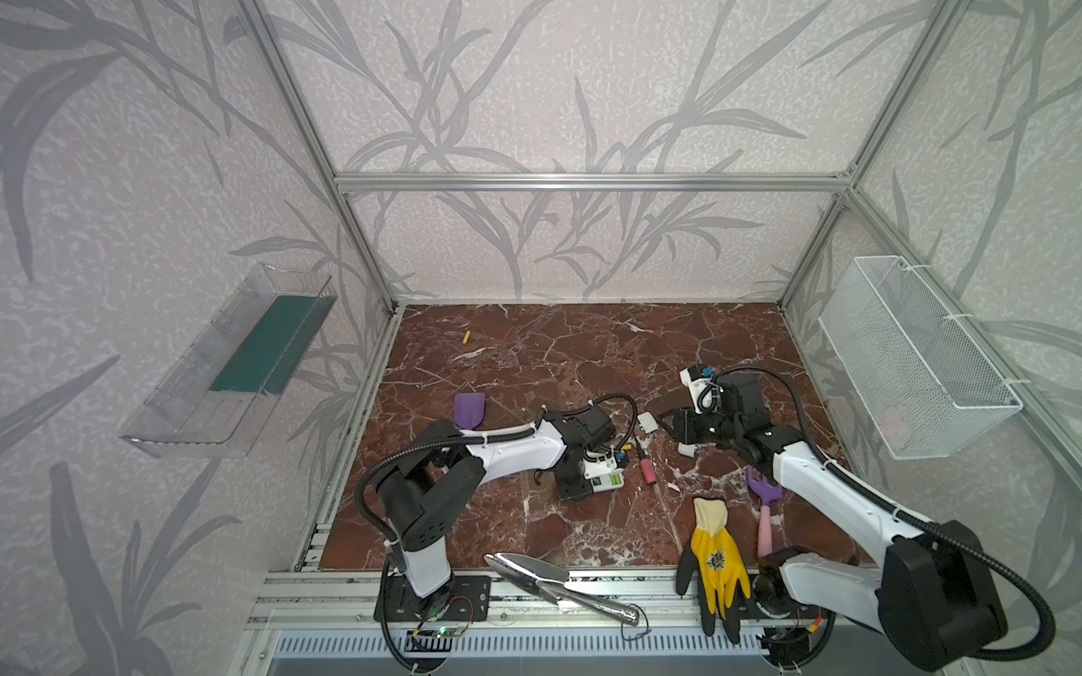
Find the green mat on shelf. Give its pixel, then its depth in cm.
(279, 343), 66.4 cm
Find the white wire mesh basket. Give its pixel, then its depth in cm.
(923, 382), 65.1 cm
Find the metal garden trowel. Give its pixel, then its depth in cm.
(552, 582), 78.5 cm
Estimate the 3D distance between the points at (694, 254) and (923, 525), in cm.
85.2
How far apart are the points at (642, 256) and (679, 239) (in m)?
0.108
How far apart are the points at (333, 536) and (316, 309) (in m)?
0.460
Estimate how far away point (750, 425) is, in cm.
67.0
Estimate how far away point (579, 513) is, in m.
0.859
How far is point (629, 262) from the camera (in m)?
1.189
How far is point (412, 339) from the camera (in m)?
1.167
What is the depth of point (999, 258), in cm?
66.5
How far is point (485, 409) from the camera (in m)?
1.011
